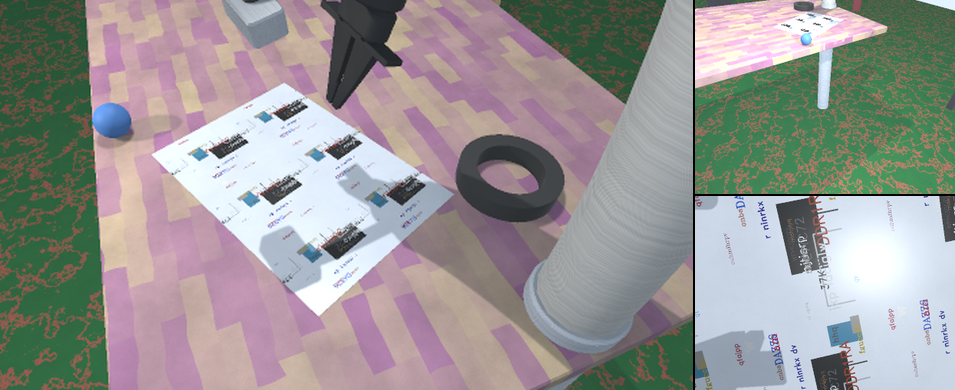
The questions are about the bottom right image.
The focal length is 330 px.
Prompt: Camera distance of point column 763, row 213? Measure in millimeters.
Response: 193 millimeters

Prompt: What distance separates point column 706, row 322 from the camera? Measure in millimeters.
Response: 202 millimeters

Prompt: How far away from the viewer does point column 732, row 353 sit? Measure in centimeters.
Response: 20.7 centimeters

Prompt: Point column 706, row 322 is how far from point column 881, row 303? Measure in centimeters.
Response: 11.0 centimeters

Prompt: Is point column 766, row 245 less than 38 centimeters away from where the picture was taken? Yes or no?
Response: yes

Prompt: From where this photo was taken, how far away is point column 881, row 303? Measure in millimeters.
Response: 211 millimeters

